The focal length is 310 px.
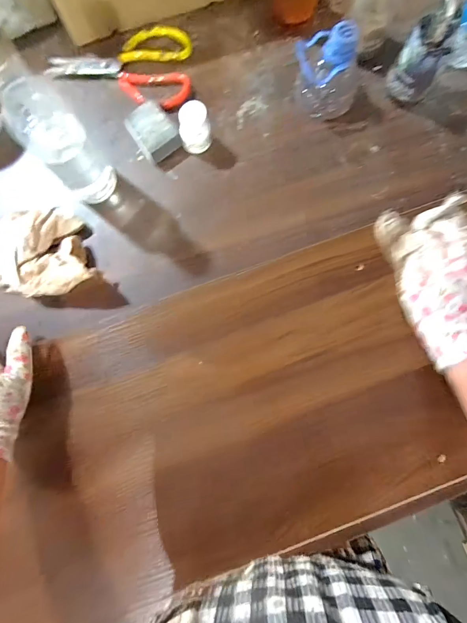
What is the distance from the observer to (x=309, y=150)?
43.2 cm

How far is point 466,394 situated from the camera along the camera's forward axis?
33.7 centimetres

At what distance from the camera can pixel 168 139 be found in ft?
1.37

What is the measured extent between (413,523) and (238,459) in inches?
42.73

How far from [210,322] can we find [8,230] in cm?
28.5

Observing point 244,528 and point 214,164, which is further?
point 214,164

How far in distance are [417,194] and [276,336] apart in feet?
0.90

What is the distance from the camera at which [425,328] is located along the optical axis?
36.3 cm

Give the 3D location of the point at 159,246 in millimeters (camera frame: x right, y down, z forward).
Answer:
(-102, -90, 425)

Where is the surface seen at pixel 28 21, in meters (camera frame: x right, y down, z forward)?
(-0.289, -0.408, 0.431)

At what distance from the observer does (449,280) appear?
34.7 centimetres

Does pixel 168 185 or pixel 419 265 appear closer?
pixel 419 265

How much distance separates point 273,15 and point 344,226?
325 mm

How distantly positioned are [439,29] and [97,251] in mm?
518

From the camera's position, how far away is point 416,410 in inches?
15.88

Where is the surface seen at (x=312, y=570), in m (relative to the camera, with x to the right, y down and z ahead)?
(0.065, 0.210, 0.250)

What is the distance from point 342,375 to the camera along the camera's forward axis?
0.39 metres

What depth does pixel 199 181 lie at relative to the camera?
432 millimetres

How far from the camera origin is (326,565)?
0.868 feet

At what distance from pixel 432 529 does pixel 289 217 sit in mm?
1266

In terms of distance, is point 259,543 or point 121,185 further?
point 121,185
